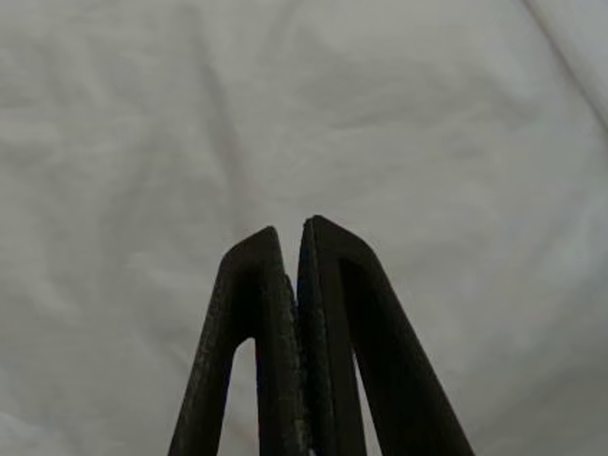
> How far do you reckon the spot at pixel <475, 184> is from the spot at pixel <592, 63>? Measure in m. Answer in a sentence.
Measured point to point, the spot at pixel <475, 184> and the spot at pixel <592, 63> are 0.072 m apart.
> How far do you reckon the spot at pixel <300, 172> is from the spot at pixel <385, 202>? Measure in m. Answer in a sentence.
Measured point to point, the spot at pixel <300, 172> and the spot at pixel <385, 202> are 0.042 m apart.
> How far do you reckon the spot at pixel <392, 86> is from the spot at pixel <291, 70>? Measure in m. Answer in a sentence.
Measured point to point, the spot at pixel <392, 86> and the spot at pixel <291, 70> are 0.047 m apart.
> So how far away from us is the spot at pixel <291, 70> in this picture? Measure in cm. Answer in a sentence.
Relative to the camera, the spot at pixel <291, 70> sits at a depth of 44.8 cm.
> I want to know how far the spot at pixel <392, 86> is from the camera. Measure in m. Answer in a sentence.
The estimated depth of the spot at pixel <392, 86> from the camera is 0.447 m.
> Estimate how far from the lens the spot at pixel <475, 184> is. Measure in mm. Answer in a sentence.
From where the picture was taken, the spot at pixel <475, 184> is about 441 mm away.
